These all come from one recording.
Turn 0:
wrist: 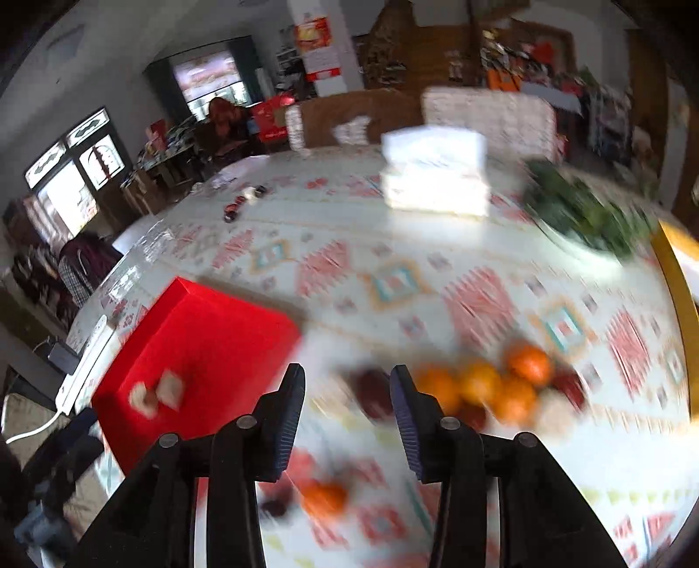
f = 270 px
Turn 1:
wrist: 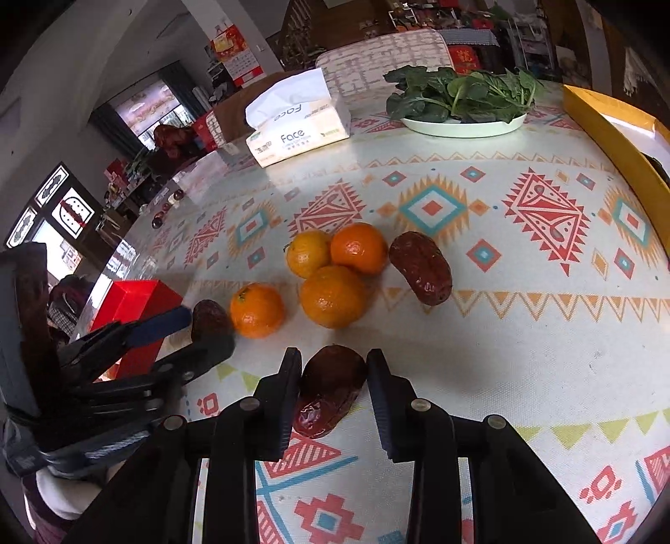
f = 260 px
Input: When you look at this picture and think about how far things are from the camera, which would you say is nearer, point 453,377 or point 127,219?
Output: Comparing how far point 453,377 and point 127,219 are from the camera, the nearer is point 453,377.
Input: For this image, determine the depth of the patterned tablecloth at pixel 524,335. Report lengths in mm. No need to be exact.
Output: From the viewpoint of this photo, the patterned tablecloth at pixel 524,335 is 100 millimetres away.
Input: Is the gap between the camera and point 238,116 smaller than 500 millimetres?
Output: No
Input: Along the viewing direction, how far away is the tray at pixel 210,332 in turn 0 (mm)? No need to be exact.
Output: From where the picture was taken, the tray at pixel 210,332 in turn 0 is about 285 millimetres away.
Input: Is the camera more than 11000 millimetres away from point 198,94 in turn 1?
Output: No
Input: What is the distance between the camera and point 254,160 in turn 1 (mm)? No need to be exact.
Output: Point 254,160 in turn 1 is at a depth of 400 millimetres.
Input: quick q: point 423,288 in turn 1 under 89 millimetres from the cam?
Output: No
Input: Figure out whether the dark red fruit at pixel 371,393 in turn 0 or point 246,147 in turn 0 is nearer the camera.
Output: In the depth comparison of point 246,147 in turn 0 and the dark red fruit at pixel 371,393 in turn 0, the closer one is the dark red fruit at pixel 371,393 in turn 0.
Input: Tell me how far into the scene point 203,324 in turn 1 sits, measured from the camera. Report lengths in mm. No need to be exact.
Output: Measured from the camera, point 203,324 in turn 1 is 162 millimetres away.
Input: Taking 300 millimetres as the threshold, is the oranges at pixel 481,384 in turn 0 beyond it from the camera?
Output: No
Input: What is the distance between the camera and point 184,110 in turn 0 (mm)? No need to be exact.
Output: Measured from the camera, point 184,110 in turn 0 is 3632 millimetres away.
